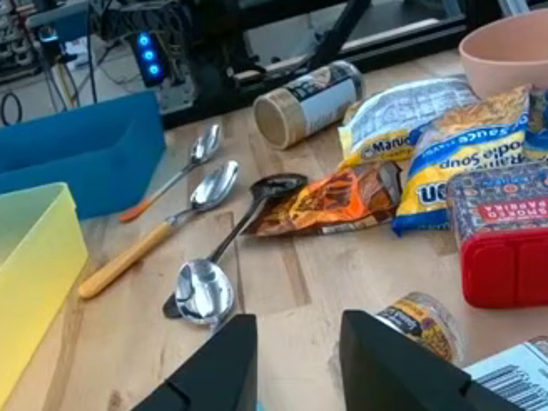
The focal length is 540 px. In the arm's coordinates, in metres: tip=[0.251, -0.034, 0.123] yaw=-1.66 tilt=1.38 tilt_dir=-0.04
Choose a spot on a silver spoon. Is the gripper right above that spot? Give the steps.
Silver spoon: at (204, 298)
Spot straight below the gripper: below the picture
Offset right in the picture ~ -0.075 m
Offset up in the picture ~ 0.202 m
Picture right, in the arm's axes = (cos(yaw), sin(yaw)) = (cos(-1.66), sin(-1.66)) = (-0.089, -0.996)
Picture up, in the arm's axes = (-sin(yaw), cos(yaw)) = (0.996, -0.089)
Move = offset right * picture right + offset up * picture up = -0.075 * (-0.089, -0.996) + 0.202 * (0.996, -0.089) = (0.208, 0.057) m
Goal = tip + move = (0.251, -0.034) + (0.208, 0.057) = (0.459, 0.023) m
Length of the move = sqrt(0.208**2 + 0.057**2) = 0.216 m
Lined up (within 0.02 m)? 0.216 >= 0.02, so no
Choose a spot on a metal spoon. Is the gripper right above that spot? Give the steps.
Metal spoon: at (213, 191)
Spot straight below the gripper: below the picture
Offset right in the picture ~ -0.080 m
Offset up in the picture ~ 0.364 m
Picture right, in the arm's axes = (cos(yaw), sin(yaw)) = (cos(-1.66), sin(-1.66)) = (-0.089, -0.996)
Picture up, in the arm's axes = (-sin(yaw), cos(yaw)) = (0.996, -0.089)
Move = offset right * picture right + offset up * picture up = -0.080 * (-0.089, -0.996) + 0.364 * (0.996, -0.089) = (0.370, 0.047) m
Goal = tip + move = (0.251, -0.034) + (0.370, 0.047) = (0.621, 0.013) m
Length of the move = sqrt(0.370**2 + 0.047**2) = 0.373 m
Lined up (within 0.02 m)? 0.373 >= 0.02, so no
